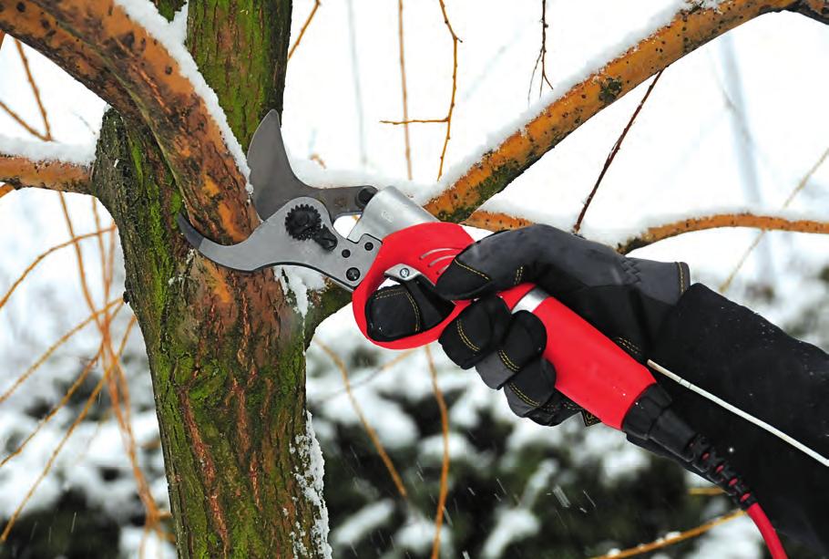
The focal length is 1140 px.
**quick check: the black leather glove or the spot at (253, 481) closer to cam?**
The black leather glove.

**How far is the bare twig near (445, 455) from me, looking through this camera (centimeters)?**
~80.2 centimeters.

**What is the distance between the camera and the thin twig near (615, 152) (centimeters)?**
~72.2 centimeters.

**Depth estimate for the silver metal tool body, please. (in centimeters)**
~65.5 centimeters.

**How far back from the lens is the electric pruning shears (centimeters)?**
~64.1 centimeters.

